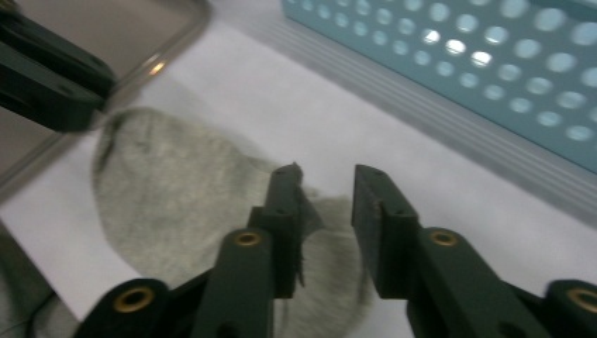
<question>Of point (487, 104) and point (28, 314), which lies nearer to the camera?</question>
<answer>The nearer one is point (487, 104).</answer>
<question>Find how much deeper point (572, 226) is than point (382, 247) in this image. I need it in inches.</question>
<answer>by 3.3in</answer>
<question>Can you tell how far point (93, 240) is from the camera? I need it in inches.</question>
<answer>The camera is 6.6in from point (93, 240).</answer>
<question>Now determine: point (106, 23) or point (538, 152), which is farther from the camera?</question>
<answer>The farther one is point (106, 23).</answer>
<question>Say how far point (572, 226) is from point (28, 314). I need it in inches.</question>
<answer>16.5in</answer>
<question>Compute the norm of the vector from point (106, 23) to point (382, 247). I need it in inches.</question>
<answer>About 11.3in.</answer>
